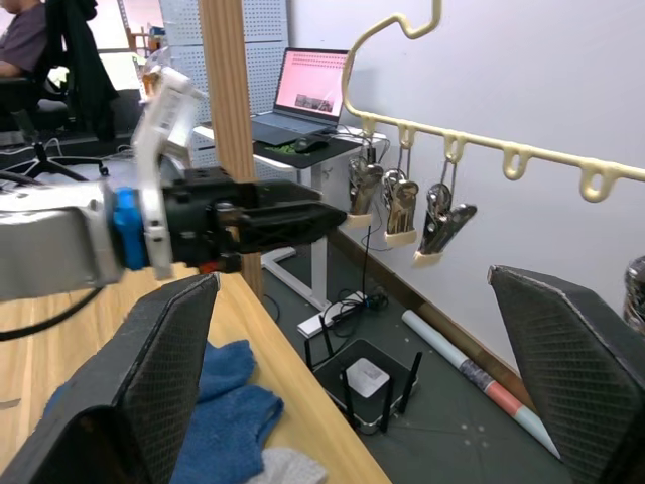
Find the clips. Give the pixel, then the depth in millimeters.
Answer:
(403, 206), 266 millimeters

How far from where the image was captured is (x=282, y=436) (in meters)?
0.340

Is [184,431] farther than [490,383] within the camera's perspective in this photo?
No

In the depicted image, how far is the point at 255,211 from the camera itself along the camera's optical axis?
0.239 metres

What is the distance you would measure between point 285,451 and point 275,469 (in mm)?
17

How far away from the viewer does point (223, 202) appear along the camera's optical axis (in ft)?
0.778

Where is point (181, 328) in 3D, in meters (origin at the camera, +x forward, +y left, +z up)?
(0.078, 0.028, -0.017)

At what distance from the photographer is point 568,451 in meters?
0.073

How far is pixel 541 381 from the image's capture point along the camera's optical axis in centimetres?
8.3

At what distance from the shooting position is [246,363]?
1.320 feet

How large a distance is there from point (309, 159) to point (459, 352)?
35.34 inches

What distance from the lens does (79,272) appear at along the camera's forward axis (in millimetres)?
212

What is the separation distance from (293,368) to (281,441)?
3.30 inches

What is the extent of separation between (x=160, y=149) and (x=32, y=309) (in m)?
0.398

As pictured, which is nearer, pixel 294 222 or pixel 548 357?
pixel 548 357

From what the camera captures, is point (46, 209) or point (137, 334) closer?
point (137, 334)

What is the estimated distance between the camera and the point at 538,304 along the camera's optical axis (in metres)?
0.084

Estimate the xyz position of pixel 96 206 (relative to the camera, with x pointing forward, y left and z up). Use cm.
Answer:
(20.8, 12.1, 1.9)
